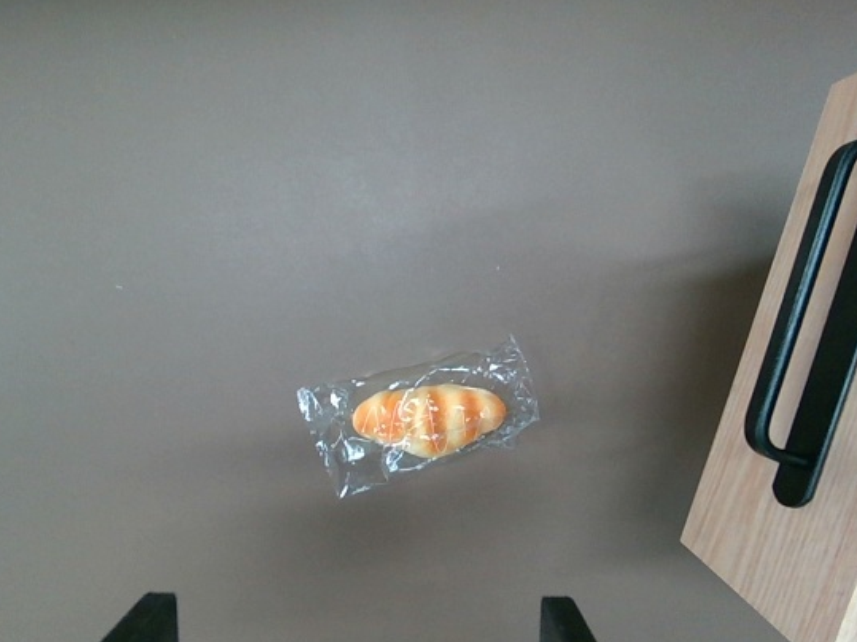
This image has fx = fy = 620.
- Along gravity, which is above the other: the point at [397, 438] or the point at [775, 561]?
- The point at [775, 561]
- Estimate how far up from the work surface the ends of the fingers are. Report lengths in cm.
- Roughly 36.7 cm
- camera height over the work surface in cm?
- Roughly 52.3 cm
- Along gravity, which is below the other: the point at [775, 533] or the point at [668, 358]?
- The point at [668, 358]
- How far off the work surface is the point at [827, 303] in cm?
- Roughly 21.8 cm
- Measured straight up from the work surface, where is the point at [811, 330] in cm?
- Roughly 21.4 cm
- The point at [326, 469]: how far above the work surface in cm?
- Roughly 0.0 cm
